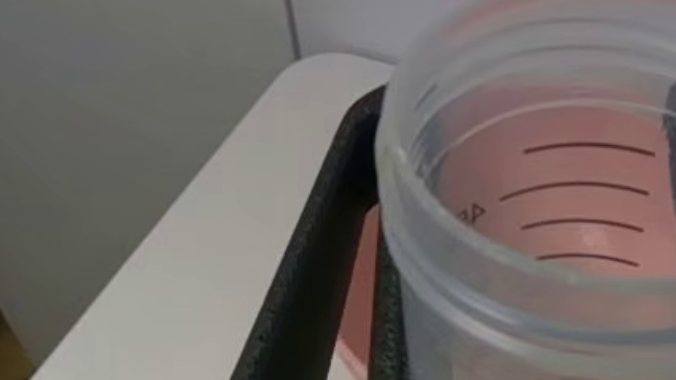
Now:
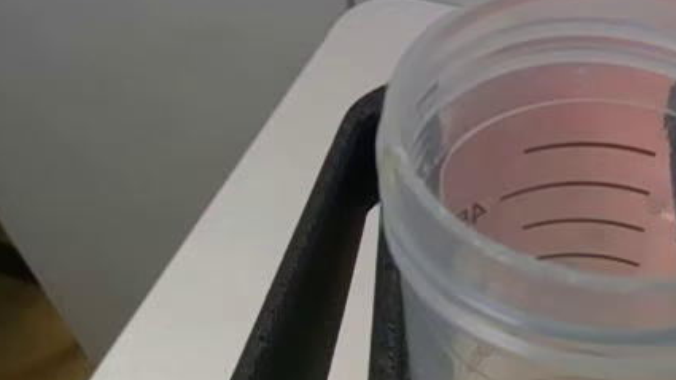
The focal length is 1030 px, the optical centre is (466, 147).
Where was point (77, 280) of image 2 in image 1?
[37, 311]
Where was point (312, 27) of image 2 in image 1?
[262, 77]
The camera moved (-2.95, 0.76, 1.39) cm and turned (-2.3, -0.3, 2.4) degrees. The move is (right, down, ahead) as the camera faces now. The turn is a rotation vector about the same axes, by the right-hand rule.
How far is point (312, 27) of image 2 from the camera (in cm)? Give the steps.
Match in image 1: (262, 77)
Lens distortion: small
With the camera's turn undone = (262, 77) rotated by (2.3, 0.3, -2.4) degrees = (263, 44)
Disparity in x = 263 − 312 = -49 px
Pixels from centre = 263 − 466 = -203 px
Depth = (focal length × move right − pixels from centre × move ahead) ÷ disparity = (1030 × (-2.95) − (-203) × 1.39) ÷ (-49) = (-3038.5 − (-282.17)) ÷ (-49) = -2756.33 ÷ (-49) = 56.3 cm
